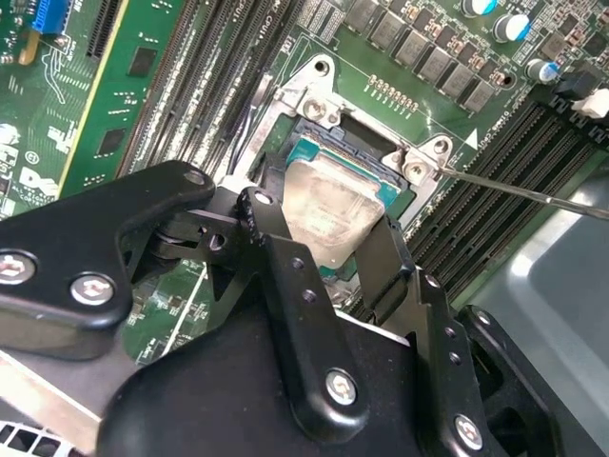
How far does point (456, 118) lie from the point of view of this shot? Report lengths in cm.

14.4

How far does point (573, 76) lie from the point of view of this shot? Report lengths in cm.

12.6

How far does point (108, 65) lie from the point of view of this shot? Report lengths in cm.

10.5

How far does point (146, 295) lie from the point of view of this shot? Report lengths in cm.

18.3

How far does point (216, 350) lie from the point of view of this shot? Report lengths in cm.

6.4

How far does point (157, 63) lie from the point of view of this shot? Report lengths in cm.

12.8

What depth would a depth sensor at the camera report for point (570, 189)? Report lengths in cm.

15.9

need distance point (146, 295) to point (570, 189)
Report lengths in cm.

19.8

